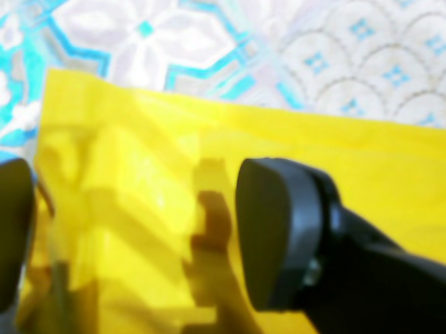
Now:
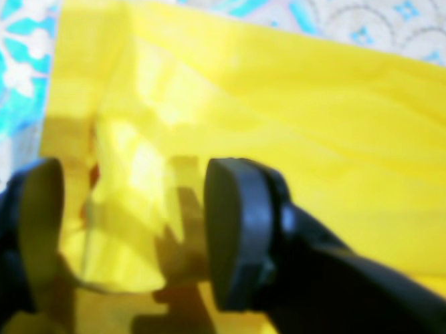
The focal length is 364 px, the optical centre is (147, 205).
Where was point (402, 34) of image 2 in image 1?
[394, 101]
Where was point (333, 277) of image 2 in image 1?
on the gripper
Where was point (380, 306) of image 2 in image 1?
on the gripper
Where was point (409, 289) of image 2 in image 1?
on the gripper
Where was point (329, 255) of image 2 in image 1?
on the gripper
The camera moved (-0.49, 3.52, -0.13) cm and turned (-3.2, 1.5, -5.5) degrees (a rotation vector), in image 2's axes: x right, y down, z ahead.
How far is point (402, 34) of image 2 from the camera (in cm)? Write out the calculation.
Match in image 1: (394, 101)
Lens distortion: small
With the camera's turn undone = (394, 101) rotated by (3.2, -1.5, 5.5) degrees = (394, 105)
Shift in y = 105 - 34 = 71 px
Pixels from centre = 105 - 205 = -100 px
Depth = (focal length * move down - pixels from centre * move ahead) / shift = (364 * 3.52 - (-100) * (-0.13)) / 71 = (1281.28 - 13) / 71 = 1268.28 / 71 = 17.9 cm
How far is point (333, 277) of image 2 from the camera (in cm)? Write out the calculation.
Match in image 1: it moves with the camera, so can't triangulate
Depth: about 7.1 cm
